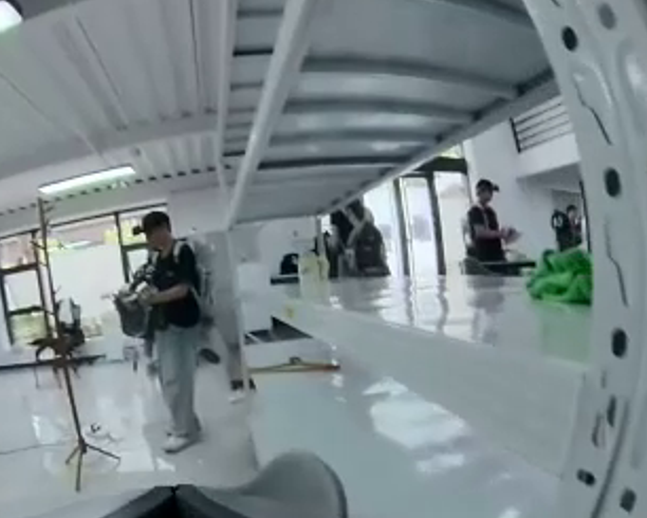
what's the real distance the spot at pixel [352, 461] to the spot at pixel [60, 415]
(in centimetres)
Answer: 278.1 centimetres
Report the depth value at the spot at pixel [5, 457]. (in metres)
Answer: 1.172 metres
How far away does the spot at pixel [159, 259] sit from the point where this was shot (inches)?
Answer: 75.0 inches
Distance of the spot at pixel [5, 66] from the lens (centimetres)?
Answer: 141.1 centimetres
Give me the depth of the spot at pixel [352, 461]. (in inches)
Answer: 28.8 inches
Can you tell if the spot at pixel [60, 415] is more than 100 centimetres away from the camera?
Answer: Yep
